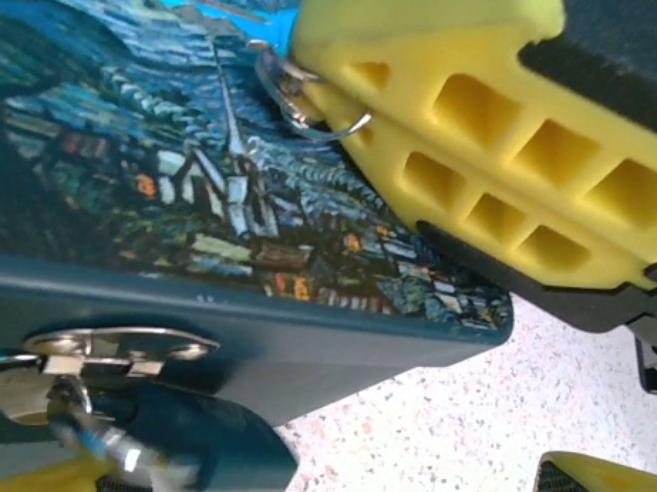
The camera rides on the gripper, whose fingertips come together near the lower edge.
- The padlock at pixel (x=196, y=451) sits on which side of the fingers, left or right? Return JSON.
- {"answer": "left"}
